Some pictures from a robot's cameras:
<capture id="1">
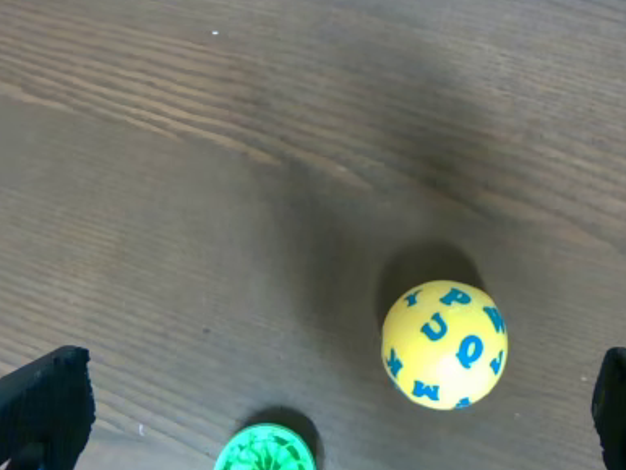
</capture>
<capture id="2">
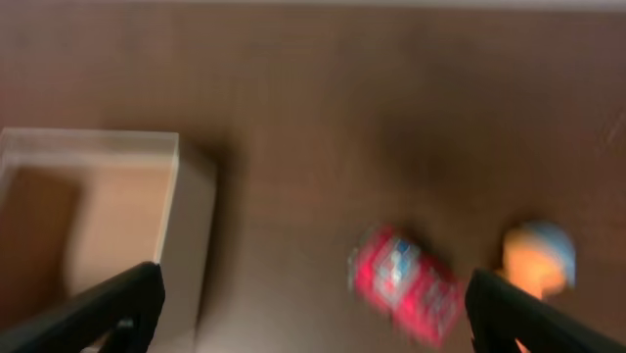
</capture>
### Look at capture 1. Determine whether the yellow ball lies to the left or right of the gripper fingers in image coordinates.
right

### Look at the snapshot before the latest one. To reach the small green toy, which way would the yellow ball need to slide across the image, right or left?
left

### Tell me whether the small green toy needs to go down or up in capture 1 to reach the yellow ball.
up

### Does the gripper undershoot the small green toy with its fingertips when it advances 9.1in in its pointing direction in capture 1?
no

